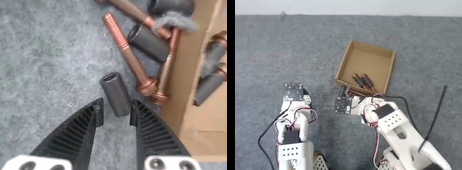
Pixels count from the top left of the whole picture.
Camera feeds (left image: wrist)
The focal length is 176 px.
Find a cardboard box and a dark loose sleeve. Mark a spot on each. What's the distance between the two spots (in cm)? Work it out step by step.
Cardboard box: at (192, 56), depth ~ 13.9 cm
Dark loose sleeve: at (115, 94), depth ~ 14.6 cm
Gap across the image ~ 6.8 cm
Depth gap = 14.6 - 13.9 = 0.7 cm
Distance = sqrt(gap across the image**2 + depth gap**2) = sqrt(6.8**2 + 0.7**2) = 6.8 cm
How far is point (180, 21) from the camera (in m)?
0.144
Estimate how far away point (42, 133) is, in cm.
14.6
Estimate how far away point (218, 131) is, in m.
0.203
